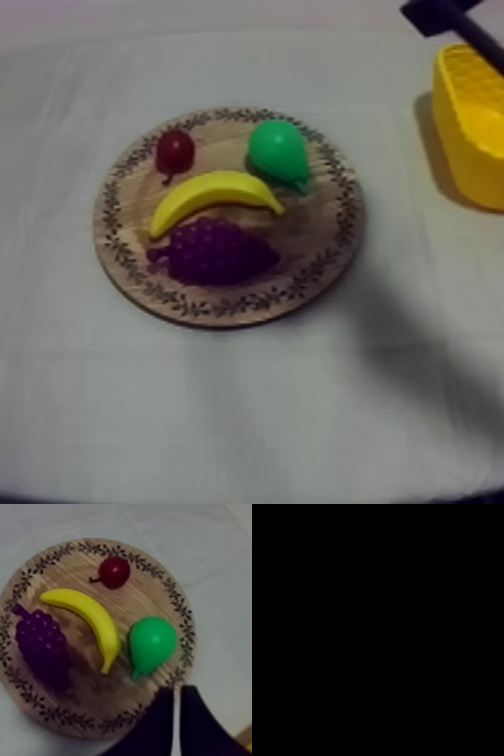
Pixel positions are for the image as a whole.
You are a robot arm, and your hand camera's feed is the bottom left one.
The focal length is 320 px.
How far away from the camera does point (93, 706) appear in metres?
0.433

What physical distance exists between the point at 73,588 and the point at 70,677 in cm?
13.6

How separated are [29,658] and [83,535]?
0.744ft

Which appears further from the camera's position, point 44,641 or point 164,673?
point 164,673

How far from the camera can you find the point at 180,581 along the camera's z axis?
20.52 inches

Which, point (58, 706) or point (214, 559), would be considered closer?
point (58, 706)

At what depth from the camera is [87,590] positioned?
1.605ft

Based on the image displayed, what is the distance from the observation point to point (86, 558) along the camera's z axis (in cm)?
50.0

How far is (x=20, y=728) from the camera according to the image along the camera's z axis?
409mm

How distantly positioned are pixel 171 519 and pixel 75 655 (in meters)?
0.298

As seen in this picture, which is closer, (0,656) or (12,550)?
(0,656)

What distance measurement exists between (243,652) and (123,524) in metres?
0.300

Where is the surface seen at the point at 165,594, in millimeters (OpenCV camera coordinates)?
(61, -56, 500)

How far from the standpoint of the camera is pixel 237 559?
558 mm

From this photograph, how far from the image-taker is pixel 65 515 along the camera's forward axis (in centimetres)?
51.8

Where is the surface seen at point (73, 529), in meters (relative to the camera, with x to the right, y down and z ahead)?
(-0.091, -0.167, 0.513)

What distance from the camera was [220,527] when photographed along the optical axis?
57.3 centimetres
